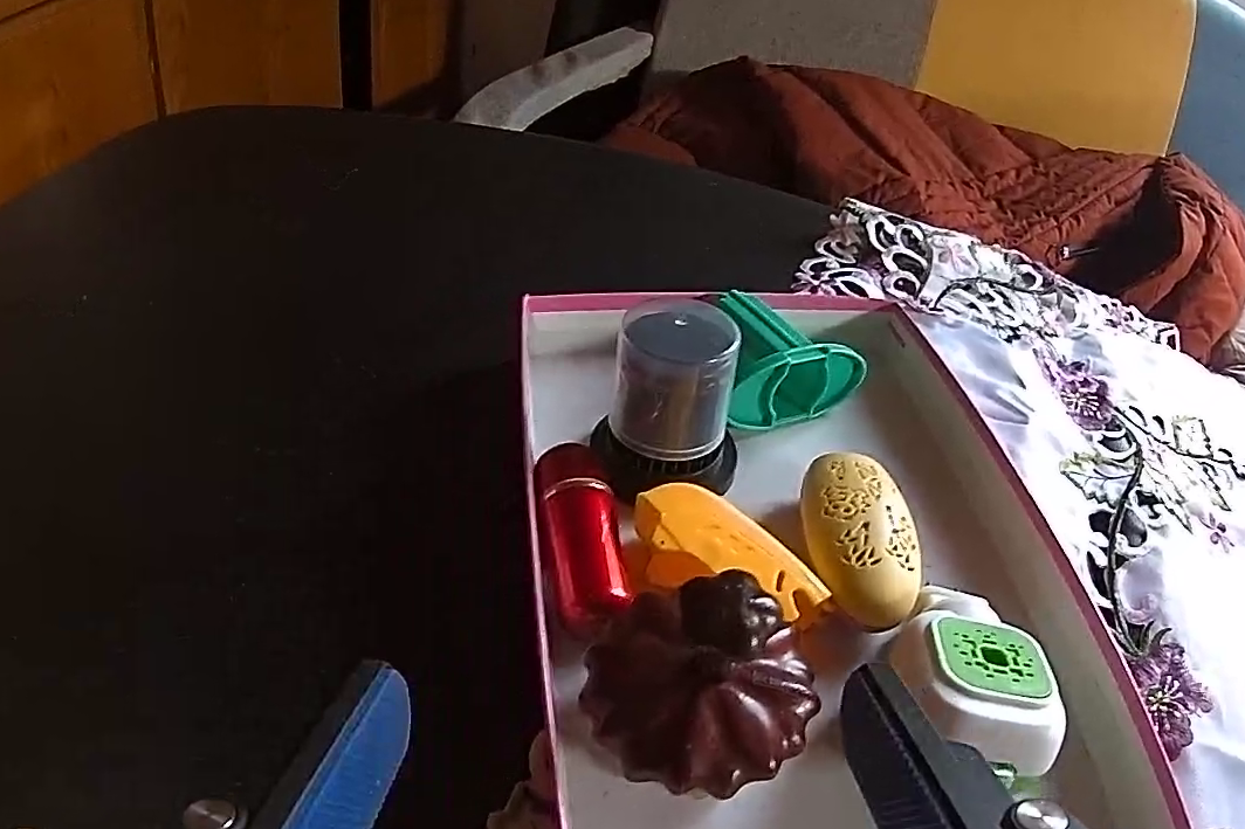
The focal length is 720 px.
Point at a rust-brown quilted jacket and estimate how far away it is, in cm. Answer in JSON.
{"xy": [933, 161], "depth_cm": 67.5}
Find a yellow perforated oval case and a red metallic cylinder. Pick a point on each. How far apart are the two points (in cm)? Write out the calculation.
Yellow perforated oval case: pixel (862, 536), depth ≈ 23.1 cm
Red metallic cylinder: pixel (582, 541), depth ≈ 22.6 cm
Offset in the image plane ≈ 9.3 cm
Depth offset = 23.1 - 22.6 = 0.5 cm
Distance = √(offset in the image plane² + depth offset²) = √(9.3² + 0.5²) = 9.3 cm
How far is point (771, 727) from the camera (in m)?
0.174
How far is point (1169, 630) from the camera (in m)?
0.243
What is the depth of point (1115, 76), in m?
0.695
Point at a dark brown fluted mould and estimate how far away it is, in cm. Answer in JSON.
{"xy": [699, 699], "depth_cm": 17.6}
